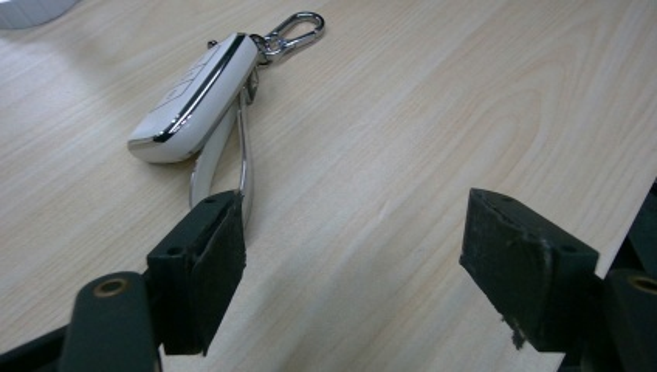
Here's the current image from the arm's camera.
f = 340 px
If the robot turns its camera a little to the right, does the fob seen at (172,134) move toward the middle of the view?
=> no
Tap the fob on its left side, camera view. Does the fob end up farther or closer, relative to the silver carabiner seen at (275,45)?
=> closer
Using top-left origin pixel coordinates, which of the silver carabiner or the fob has the minimum vertical coordinate?
=> the silver carabiner
